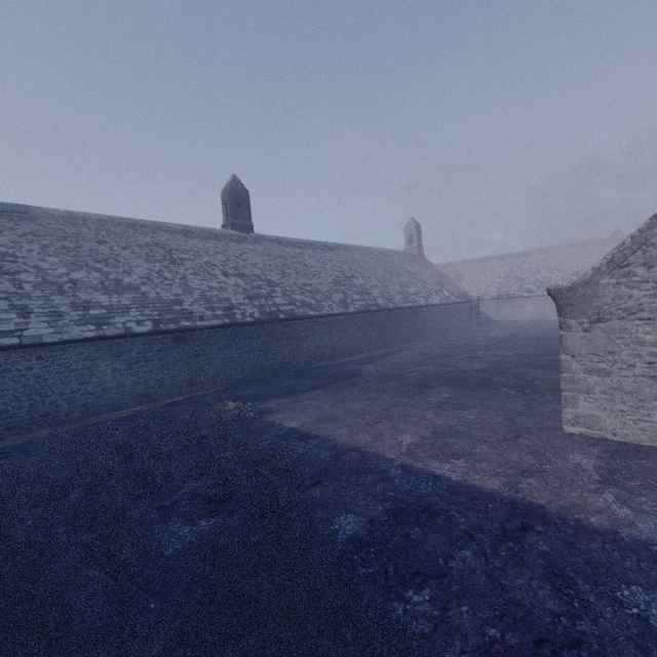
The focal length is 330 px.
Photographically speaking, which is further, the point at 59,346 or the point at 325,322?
the point at 325,322

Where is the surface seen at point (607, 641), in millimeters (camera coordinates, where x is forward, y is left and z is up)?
(2998, -2544, -2853)

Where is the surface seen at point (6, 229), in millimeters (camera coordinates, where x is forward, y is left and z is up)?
(13742, 13463, 4144)

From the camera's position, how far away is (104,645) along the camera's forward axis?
291 centimetres

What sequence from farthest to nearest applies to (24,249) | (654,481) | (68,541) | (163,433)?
1. (24,249)
2. (163,433)
3. (654,481)
4. (68,541)

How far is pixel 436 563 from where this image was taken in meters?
4.04

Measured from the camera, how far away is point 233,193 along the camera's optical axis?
22906mm

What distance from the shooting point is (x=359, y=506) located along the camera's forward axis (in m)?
5.30

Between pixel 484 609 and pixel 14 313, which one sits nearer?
pixel 484 609

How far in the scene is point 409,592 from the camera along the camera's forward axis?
366 cm

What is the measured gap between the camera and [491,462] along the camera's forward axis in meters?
6.38

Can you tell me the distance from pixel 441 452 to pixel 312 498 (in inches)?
118

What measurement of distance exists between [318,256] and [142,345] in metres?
16.3

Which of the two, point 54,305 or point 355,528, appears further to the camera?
point 54,305

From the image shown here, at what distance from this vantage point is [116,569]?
13.3ft

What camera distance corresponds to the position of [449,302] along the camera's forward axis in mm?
31000

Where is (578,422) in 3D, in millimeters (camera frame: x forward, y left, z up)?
(7297, -5552, -2086)

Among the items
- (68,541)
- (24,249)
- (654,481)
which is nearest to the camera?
(68,541)

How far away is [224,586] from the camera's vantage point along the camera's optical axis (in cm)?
356

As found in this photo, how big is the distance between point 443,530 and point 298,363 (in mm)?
14203

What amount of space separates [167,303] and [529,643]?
1515 centimetres

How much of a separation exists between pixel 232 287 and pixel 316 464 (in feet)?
42.0

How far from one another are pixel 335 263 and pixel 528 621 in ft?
81.3
